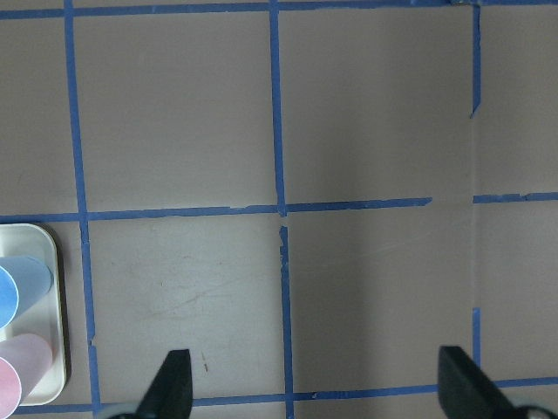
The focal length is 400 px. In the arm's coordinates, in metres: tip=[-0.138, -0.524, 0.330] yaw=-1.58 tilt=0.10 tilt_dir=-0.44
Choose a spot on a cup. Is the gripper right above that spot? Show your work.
Cup: pixel (26, 278)
Going straight down, the gripper lands at: (282, 250)
Error right in the image: about -0.280 m
Error up in the image: about -0.017 m
Image right, in the arm's axes = (cos(yaw), sin(yaw)) = (cos(-1.58), sin(-1.58)) = (-0.009, -1.000)
Image up, in the arm's axes = (-sin(yaw), cos(yaw)) = (1.000, -0.009)
Move = error right * image right + error up * image up = -0.280 * (-0.009, -1.000) + (-0.017) * (1.000, -0.009) = (-0.014, 0.280) m
Target = tip + move = (-0.138, -0.524) + (-0.014, 0.280) = (-0.152, -0.244) m
Length of the move = sqrt((-0.014)^2 + 0.280^2) = 0.280 m
Lined up (within 0.02 m)? 0.280 >= 0.02, so no
